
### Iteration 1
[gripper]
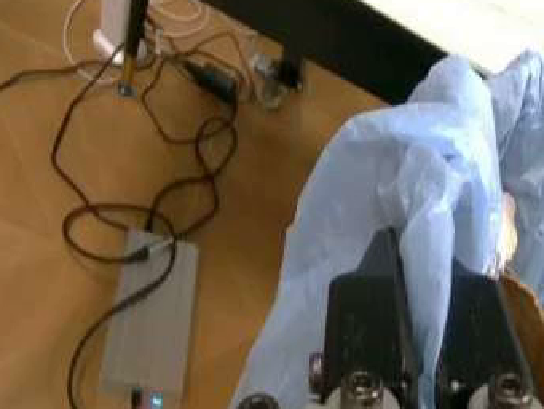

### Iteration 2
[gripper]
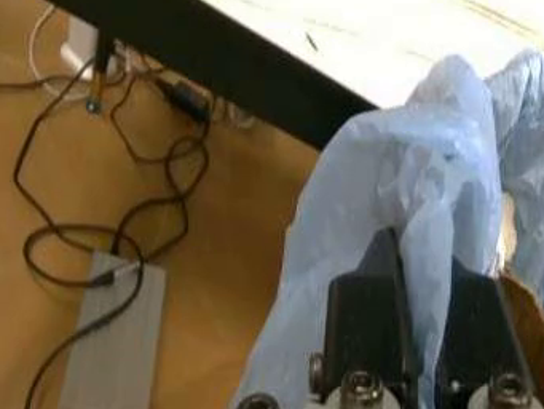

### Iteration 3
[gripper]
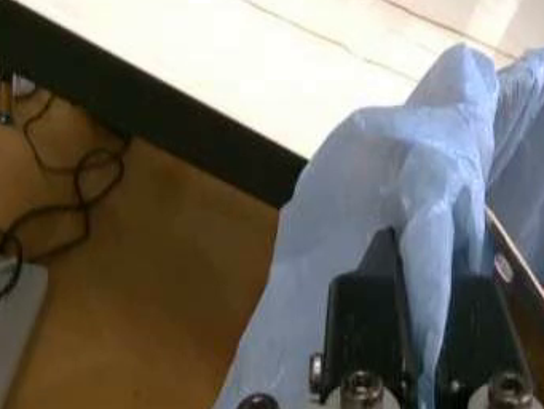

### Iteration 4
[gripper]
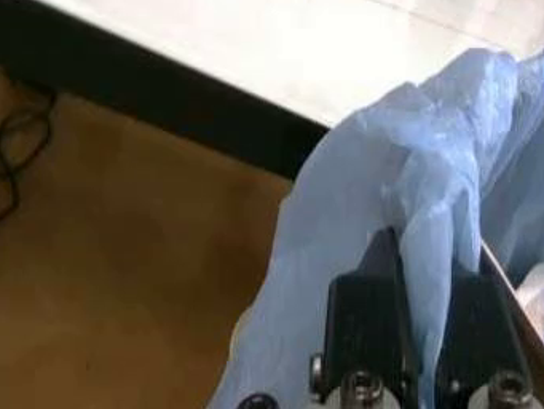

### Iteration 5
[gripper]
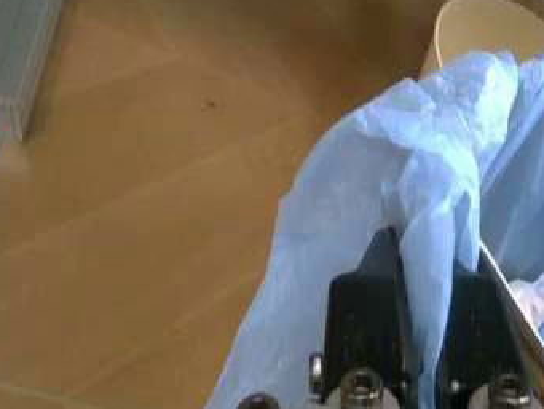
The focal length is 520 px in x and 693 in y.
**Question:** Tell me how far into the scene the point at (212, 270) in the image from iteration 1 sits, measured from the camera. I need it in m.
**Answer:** Measured from the camera, the point at (212, 270) in the image from iteration 1 is 1.124 m away.

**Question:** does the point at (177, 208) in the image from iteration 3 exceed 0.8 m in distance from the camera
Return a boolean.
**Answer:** True

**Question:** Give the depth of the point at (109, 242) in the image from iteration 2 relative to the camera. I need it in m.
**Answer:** The camera depth at the point at (109, 242) in the image from iteration 2 is 1.118 m.

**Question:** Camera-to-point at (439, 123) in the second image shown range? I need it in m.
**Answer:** The point at (439, 123) in the second image shown has a depth from the camera of 0.137 m.

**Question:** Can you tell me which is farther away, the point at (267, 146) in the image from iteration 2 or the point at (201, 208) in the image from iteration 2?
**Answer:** Of the point at (267, 146) in the image from iteration 2 and the point at (201, 208) in the image from iteration 2, the camera is farther from the point at (267, 146) in the image from iteration 2.

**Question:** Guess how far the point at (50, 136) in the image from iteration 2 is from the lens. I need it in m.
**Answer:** The point at (50, 136) in the image from iteration 2 has a depth from the camera of 1.212 m.

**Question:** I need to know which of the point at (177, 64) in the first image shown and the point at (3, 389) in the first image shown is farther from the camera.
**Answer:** Of the point at (177, 64) in the first image shown and the point at (3, 389) in the first image shown, the camera is farther from the point at (177, 64) in the first image shown.

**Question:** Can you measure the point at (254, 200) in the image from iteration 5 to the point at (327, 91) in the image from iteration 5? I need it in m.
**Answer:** Measured point to point, the point at (254, 200) in the image from iteration 5 and the point at (327, 91) in the image from iteration 5 are 0.212 m apart.

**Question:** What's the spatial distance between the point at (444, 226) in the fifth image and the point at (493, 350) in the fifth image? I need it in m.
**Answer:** From the point at (444, 226) in the fifth image to the point at (493, 350) in the fifth image it is 0.021 m.

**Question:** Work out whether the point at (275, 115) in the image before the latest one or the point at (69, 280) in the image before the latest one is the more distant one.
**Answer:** Measured from the camera, the farther of the point at (275, 115) in the image before the latest one and the point at (69, 280) in the image before the latest one is the point at (69, 280) in the image before the latest one.

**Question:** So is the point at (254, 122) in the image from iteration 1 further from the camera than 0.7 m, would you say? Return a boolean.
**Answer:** True

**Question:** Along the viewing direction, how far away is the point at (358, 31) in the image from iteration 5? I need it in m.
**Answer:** Relative to the camera, the point at (358, 31) in the image from iteration 5 sits at a depth of 0.909 m.

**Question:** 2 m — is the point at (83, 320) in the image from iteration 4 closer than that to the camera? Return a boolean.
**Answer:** True

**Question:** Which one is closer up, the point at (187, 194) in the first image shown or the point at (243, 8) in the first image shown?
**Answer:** In the comparison between the point at (187, 194) in the first image shown and the point at (243, 8) in the first image shown, the closer to the camera is the point at (243, 8) in the first image shown.

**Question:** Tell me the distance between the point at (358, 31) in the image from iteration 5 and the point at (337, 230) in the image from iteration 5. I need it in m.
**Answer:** The straight-line distance between the point at (358, 31) in the image from iteration 5 and the point at (337, 230) in the image from iteration 5 is 0.825 m.

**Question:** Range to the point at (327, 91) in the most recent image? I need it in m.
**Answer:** The camera's distance to the point at (327, 91) in the most recent image comes out to 0.822 m.

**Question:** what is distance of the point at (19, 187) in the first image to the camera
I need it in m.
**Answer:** The z-distance from the camera to the point at (19, 187) in the first image is 1.100 m.

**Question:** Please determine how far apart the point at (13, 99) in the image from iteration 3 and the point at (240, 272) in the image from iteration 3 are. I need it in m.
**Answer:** The point at (13, 99) in the image from iteration 3 and the point at (240, 272) in the image from iteration 3 sit about 0.636 m from each other.

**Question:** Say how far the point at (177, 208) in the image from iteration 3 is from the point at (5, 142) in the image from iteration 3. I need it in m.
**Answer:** The direct distance between the point at (177, 208) in the image from iteration 3 and the point at (5, 142) in the image from iteration 3 works out to 0.389 m.

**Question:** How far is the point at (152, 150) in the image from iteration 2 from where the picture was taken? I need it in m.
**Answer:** The distance from the camera to the point at (152, 150) in the image from iteration 2 is 1.293 m.

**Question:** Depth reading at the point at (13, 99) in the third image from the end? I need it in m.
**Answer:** The depth of the point at (13, 99) in the third image from the end is 1.402 m.

